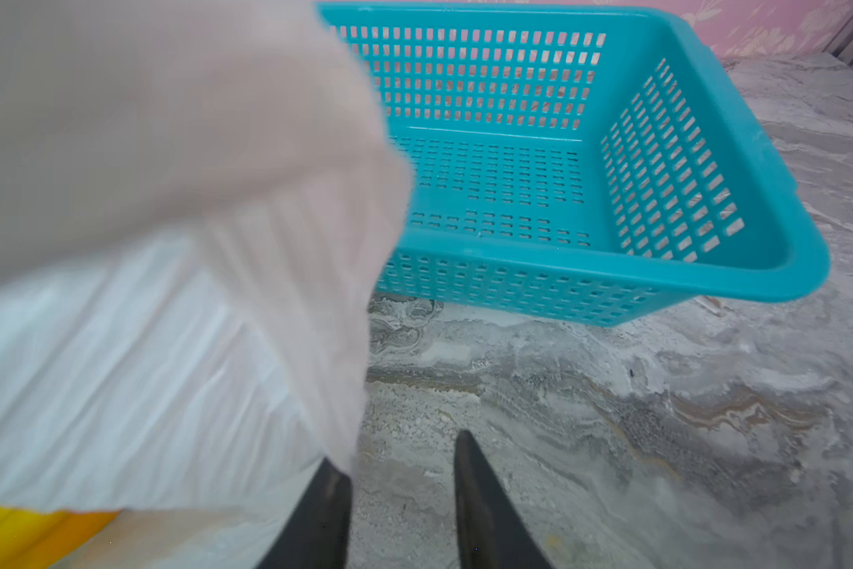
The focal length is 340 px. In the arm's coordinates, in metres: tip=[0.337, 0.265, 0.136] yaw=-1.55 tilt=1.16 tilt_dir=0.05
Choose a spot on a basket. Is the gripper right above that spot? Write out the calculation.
Basket: at (605, 198)
Where the gripper would land: (417, 507)
Offset right in the image ≈ 0.170 m
Offset up in the image ≈ 0.208 m
Image right, in the arm's axes = (cos(yaw), sin(yaw)) = (cos(-1.55), sin(-1.55)) = (0.021, -1.000)
Image up, in the arm's axes = (-sin(yaw), cos(yaw)) = (1.000, 0.021)
Move = offset right · image right + offset up · image up = 0.170 · (0.021, -1.000) + 0.208 · (1.000, 0.021) = (0.212, -0.166) m
Target = tip + move = (0.337, 0.265) + (0.212, -0.166) = (0.549, 0.099) m
Length of the move = √(0.212² + (-0.166)²) = 0.269 m
Lined up (within 0.02 m)? 0.269 ≥ 0.02, so no
